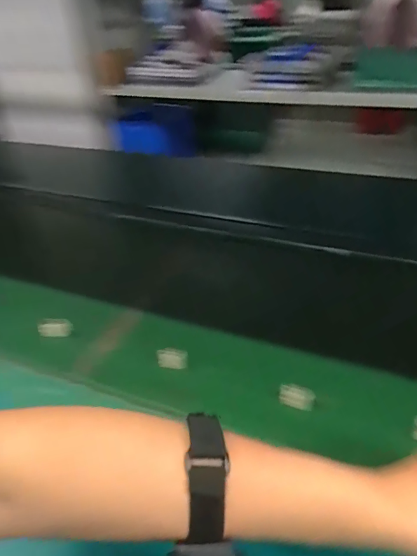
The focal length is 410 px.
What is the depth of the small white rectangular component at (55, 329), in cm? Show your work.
Edge pixels: (37, 328), (72, 328)
Actual size ≈ 4.8 cm
Size in the image = 72 − 37 = 35 px
Depth = focal length × actual size ÷ size in the image = 410 × 4.8 ÷ 35 = 56.2 cm
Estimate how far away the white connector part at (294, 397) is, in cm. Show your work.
Edge pixels: (278, 391), (314, 402)
Actual size ≈ 4.0 cm
Size in the image = √((314 − 278)² + (402 − 391)²) = 38 px
Depth = focal length × actual size ÷ size in the image = 410 × 4.0 ÷ 38 = 43.2 cm
